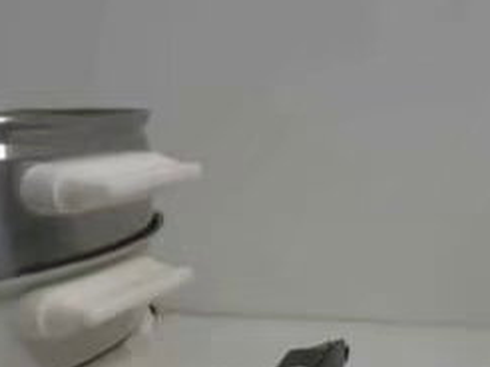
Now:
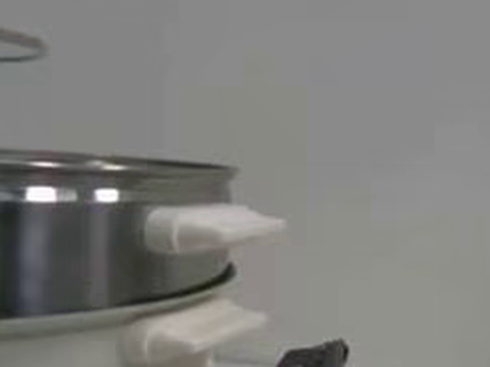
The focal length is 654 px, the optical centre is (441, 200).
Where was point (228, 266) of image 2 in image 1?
[153, 216]
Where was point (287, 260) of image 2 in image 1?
[247, 204]
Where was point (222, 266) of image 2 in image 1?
[143, 221]
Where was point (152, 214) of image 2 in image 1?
[28, 172]
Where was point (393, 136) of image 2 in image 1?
[346, 63]
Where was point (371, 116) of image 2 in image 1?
[320, 42]
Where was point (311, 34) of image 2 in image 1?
out of view
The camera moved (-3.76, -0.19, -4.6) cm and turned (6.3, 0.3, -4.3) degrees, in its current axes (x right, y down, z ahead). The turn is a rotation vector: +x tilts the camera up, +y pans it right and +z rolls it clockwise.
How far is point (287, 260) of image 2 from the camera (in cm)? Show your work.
Same point in image 1: (247, 204)
Lens distortion: small
Corrected for the turn = (247, 204) rotated by (-6.3, -0.3, 4.3) degrees = (240, 261)
Shift in x = 240 - 287 = -47 px
Pixels from centre = 240 - 441 = -201 px
Depth = (focal length × move right - pixels from centre × move ahead) / shift = (654 × (-3.76) - (-201) × (-4.6)) / (-47) = (-2459.04 - 924.6) / (-47) = -3383.64 / (-47) = 72.0 cm
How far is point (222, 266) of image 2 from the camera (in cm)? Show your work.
Same point in image 1: (143, 221)
Lens distortion: small
Corrected for the turn = (143, 221) rotated by (-6.3, -0.3, 4.3) degrees = (133, 271)
Shift in x = 133 - 222 = -89 px
Pixels from centre = 133 - 441 = -308 px
Depth = (focal length × move right - pixels from centre × move ahead) / shift = (654 × (-3.76) - (-308) × (-4.6)) / (-89) = (-2459.04 - 1416.8) / (-89) = -3875.84 / (-89) = 43.5 cm
